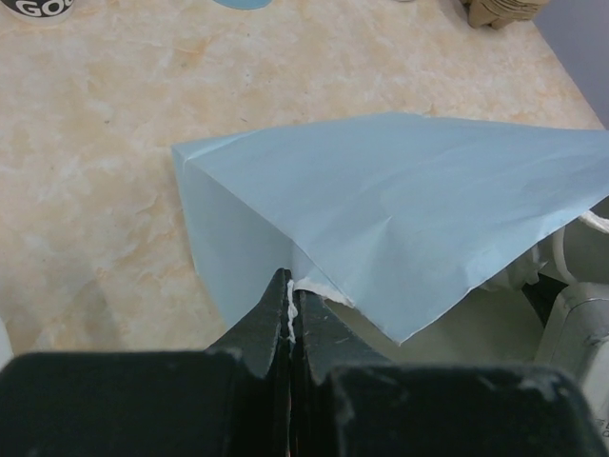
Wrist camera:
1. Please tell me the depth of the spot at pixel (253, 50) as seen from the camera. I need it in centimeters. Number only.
45.2
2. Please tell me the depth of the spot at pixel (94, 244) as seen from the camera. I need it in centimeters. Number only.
33.5
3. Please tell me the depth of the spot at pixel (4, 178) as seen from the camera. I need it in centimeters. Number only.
32.7
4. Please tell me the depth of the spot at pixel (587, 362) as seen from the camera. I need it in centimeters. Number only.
10.1
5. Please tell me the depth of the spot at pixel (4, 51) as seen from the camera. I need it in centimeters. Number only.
35.9
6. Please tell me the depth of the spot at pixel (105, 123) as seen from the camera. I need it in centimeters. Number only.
37.0
